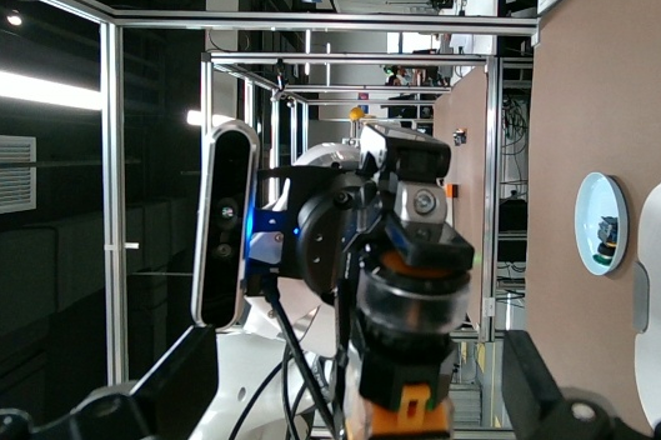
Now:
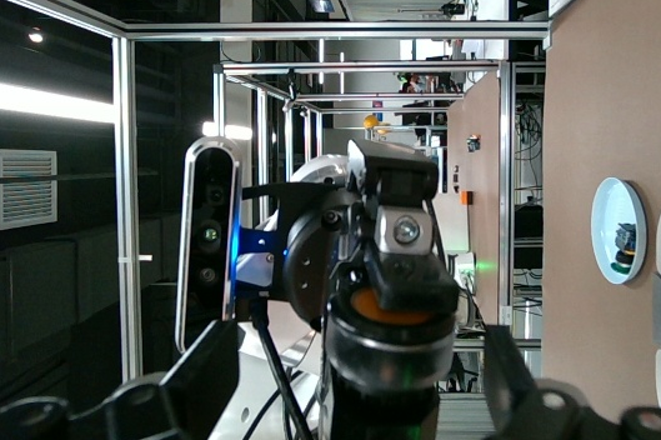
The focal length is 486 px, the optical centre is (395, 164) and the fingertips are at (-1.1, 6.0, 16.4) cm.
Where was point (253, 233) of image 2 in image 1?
[264, 213]
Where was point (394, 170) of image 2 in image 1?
[411, 150]
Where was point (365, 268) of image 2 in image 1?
[386, 236]
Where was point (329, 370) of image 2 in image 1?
[356, 323]
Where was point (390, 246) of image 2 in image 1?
[410, 216]
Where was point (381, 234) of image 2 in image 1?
[403, 205]
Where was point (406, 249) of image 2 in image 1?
[424, 218]
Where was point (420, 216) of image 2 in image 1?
[436, 190]
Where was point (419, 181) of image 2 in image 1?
[433, 161]
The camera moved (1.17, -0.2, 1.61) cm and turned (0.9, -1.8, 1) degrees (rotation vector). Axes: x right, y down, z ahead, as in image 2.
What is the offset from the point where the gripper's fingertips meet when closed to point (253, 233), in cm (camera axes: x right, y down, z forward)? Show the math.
In image 1: (264, 213)
Lens distortion: small
With the camera's turn undone = (264, 213) rotated by (-0.9, 1.8, -1) degrees = (281, 222)
Disparity in x = 281 - 253 = 28 px
Pixels from centre = 281 - 395 = -114 px
Depth = (focal length * move right - pixels from centre * move ahead) / disparity = (486 * 1.17 - (-114) * 1.61) / 28 = (568.62 - (-183.54)) / 28 = 752.16 / 28 = 26.9 cm
Right of the camera = (x - centre x) * depth / focal length = (253 - 395) * 26.9 / 486 = -7.9 cm
Down from the camera = (y - centre y) * depth / focal length = (233 - 164) * 26.9 / 486 = 3.8 cm
Offset = (right, down, depth) - fingertips = (-7.9, 3.8, 26.9) - (-1.1, 6.0, 16.4) = (-6.8, -2.2, 10.5) cm
Between the fingers? no
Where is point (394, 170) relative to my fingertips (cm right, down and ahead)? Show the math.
In image 1: (411, 150)
Lens distortion: small
With the camera's turn undone = (411, 150) rotated by (-0.9, 1.8, -1) degrees = (426, 157)
Disparity in x = 426 - 394 = 32 px
Pixels from centre = 426 - 395 = 31 px
Depth = (focal length * move right - pixels from centre * move ahead) / disparity = (486 * 1.17 - 31 * 1.61) / 32 = (568.62 - 49.91) / 32 = 518.71 / 32 = 16.2 cm
Right of the camera = (x - centre x) * depth / focal length = (394 - 395) * 16.2 / 486 = 0.0 cm
Down from the camera = (y - centre y) * depth / focal length = (170 - 164) * 16.2 / 486 = 0.2 cm
Offset = (right, down, depth) - fingertips = (0.0, 0.2, 16.2) - (-1.1, 6.0, 16.4) = (1.1, -5.8, -0.2) cm
Between the fingers? no
